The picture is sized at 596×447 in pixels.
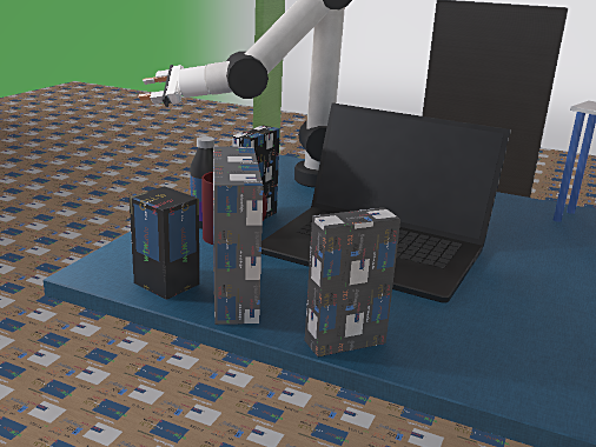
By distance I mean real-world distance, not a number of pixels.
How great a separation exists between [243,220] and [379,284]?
0.617 feet

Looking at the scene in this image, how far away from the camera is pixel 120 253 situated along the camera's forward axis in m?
1.076

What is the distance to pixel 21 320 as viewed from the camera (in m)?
2.542

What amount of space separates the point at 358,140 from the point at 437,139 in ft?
0.479

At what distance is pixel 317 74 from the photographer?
135.0 centimetres

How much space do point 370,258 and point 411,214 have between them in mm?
416

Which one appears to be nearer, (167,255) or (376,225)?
(376,225)

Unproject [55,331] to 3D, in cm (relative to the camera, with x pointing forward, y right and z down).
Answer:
(248.5, -92.1, 41.0)

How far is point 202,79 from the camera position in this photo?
1.255m

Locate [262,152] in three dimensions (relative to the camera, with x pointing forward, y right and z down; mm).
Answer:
(1177, -64, -126)

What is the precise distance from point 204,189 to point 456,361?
498mm

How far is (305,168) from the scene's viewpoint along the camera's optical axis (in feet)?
4.672

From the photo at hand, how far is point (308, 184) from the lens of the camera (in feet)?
4.646

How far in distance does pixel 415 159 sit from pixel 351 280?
1.493 ft

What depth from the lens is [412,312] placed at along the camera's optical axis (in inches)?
37.28

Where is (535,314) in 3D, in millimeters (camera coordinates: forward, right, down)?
(959, 339, 130)

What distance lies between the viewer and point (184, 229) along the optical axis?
3.058 feet

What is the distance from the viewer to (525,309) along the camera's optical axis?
3.184 feet

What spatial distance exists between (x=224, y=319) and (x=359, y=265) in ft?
0.684
